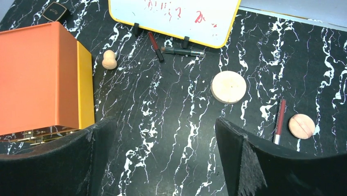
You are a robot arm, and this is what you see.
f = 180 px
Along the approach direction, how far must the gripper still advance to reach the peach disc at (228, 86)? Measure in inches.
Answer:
Along the tool axis, the peach disc at (228, 86) sits beyond the tool tip by 9.2 in.
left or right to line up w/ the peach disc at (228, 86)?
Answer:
With the gripper as reference, the peach disc at (228, 86) sits to the right.
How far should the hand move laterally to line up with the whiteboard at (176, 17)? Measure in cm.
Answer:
Relative to the jaws, the side-to-side position of the whiteboard at (176, 17) is 1.9 cm to the right.
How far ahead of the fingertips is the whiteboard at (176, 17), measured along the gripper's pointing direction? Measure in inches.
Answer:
Moving straight along its axis, the tool tip reaches the level of the whiteboard at (176, 17) after 15.0 in.
